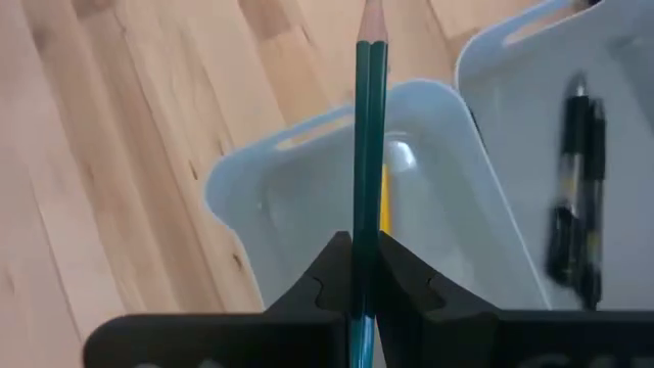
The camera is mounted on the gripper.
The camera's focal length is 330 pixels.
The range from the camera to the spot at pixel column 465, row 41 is 235 mm.
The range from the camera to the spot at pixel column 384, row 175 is 237 mm.
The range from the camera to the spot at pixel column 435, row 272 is 75 mm.
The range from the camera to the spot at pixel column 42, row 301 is 268 mm.
